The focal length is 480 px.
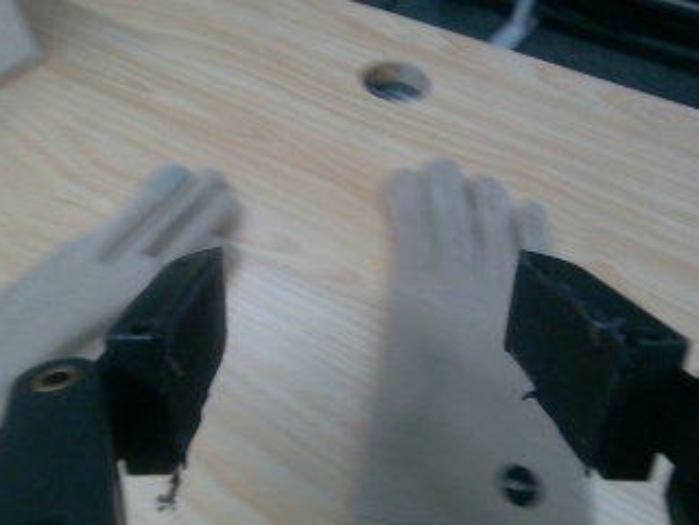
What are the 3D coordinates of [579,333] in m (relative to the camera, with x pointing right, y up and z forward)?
(0.037, -0.012, 0.079)

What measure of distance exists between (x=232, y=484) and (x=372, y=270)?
0.396 ft

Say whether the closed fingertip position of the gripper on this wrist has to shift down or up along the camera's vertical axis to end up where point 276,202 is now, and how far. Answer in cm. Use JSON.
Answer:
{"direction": "up", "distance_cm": 4.1}

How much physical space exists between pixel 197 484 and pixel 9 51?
32.7 cm

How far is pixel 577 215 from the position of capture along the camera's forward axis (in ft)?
0.921

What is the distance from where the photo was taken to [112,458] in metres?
0.052

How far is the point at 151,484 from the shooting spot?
183 millimetres

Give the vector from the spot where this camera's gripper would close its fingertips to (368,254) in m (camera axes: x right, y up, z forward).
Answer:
(0.008, 0.011, 0.142)

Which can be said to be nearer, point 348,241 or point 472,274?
point 472,274

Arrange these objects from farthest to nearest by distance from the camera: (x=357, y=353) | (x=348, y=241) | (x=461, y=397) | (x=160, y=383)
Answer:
(x=348, y=241) > (x=357, y=353) > (x=461, y=397) > (x=160, y=383)

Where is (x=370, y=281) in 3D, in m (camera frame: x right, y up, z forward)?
(0.010, -0.009, 0.245)

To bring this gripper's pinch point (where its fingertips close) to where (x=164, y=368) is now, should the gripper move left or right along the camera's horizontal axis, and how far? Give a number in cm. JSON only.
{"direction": "left", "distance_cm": 2.9}

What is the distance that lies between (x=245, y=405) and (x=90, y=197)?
0.158m

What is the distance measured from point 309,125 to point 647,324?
0.887ft

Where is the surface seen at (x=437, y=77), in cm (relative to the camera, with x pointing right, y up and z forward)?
(6.5, 13.7, 35.4)

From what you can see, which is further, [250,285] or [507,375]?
[250,285]

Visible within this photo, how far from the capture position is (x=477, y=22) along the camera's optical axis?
5.201 ft

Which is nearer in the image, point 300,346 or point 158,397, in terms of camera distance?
point 158,397

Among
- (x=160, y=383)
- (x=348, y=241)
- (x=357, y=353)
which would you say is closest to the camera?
(x=160, y=383)

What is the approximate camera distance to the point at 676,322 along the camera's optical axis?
242 millimetres

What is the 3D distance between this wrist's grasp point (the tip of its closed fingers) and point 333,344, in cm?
11.6

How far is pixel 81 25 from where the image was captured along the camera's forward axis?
1.215 feet

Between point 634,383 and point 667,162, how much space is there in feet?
0.988

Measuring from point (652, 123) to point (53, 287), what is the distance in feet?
1.257

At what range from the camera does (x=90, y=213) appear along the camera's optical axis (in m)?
0.260

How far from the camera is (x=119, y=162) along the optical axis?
0.284 m

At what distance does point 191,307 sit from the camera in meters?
0.078
